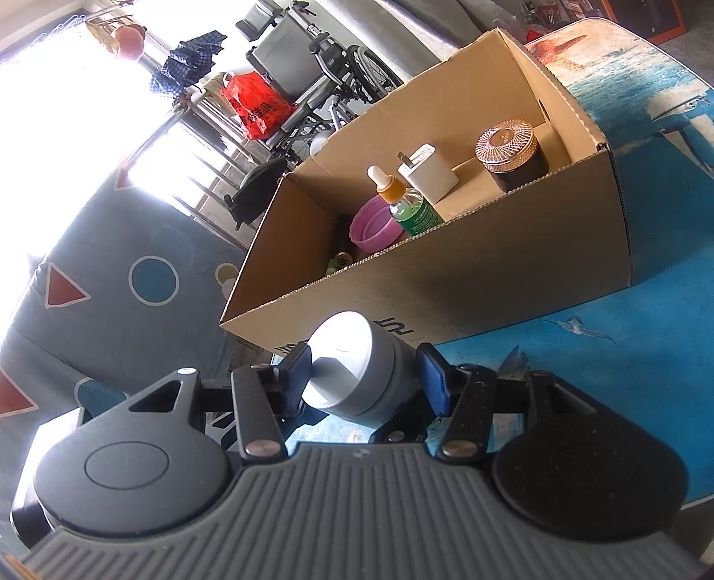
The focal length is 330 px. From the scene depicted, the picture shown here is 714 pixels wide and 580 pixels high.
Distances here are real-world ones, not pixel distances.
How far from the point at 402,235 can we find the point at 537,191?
0.787ft

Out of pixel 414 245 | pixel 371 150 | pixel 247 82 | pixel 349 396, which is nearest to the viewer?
pixel 349 396

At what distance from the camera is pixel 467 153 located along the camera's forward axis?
0.349 metres

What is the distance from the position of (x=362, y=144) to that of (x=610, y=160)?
0.985 feet

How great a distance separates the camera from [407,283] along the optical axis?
191 mm

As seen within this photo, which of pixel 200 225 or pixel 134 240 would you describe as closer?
pixel 134 240

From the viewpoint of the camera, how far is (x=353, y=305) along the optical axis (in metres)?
0.221

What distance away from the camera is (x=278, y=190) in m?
0.400

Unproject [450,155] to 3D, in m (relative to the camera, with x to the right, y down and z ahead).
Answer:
(0.101, -0.135, 0.356)

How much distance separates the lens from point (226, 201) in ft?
3.621

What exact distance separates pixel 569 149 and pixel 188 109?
197.9cm

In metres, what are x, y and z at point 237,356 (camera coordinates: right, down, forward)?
(-0.557, 0.369, 1.399)

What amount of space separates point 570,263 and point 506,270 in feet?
0.125

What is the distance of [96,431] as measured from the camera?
0.049 meters

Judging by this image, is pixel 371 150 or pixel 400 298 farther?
pixel 371 150

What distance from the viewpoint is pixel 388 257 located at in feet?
0.568

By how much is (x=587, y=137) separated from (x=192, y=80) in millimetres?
1750

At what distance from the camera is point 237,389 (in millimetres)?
80

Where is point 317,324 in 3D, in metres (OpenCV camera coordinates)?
(-0.033, 0.038, 0.252)

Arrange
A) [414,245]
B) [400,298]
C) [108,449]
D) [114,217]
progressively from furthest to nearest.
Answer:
1. [114,217]
2. [400,298]
3. [414,245]
4. [108,449]

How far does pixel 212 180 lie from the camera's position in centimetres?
165.9

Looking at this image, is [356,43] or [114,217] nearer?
[114,217]

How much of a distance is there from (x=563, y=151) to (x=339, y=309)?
0.814 ft
